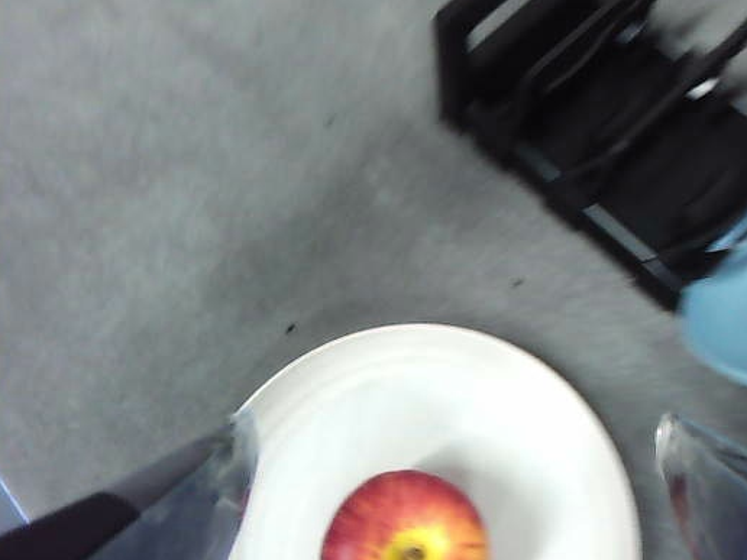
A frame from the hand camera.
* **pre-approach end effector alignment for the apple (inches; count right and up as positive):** (-1, -4)
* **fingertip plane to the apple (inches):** 3
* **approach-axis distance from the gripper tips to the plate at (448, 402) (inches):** 6
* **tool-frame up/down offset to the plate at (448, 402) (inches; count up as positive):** -3
